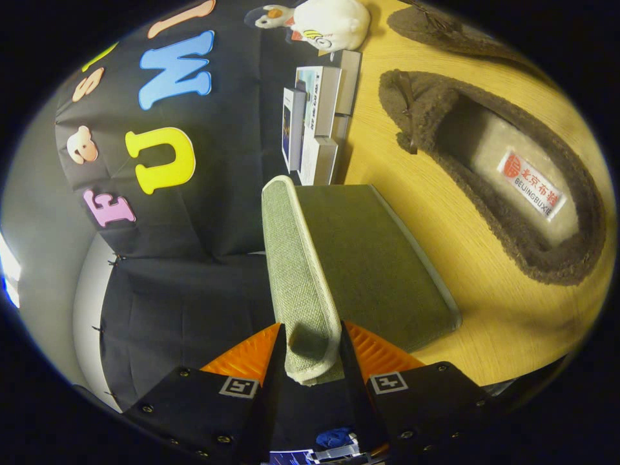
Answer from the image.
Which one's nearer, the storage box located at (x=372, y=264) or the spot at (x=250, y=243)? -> the storage box located at (x=372, y=264)
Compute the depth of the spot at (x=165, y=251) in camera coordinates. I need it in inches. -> ~41.1 inches
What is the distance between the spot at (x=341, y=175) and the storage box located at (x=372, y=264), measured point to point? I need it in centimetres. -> ~30.5 centimetres
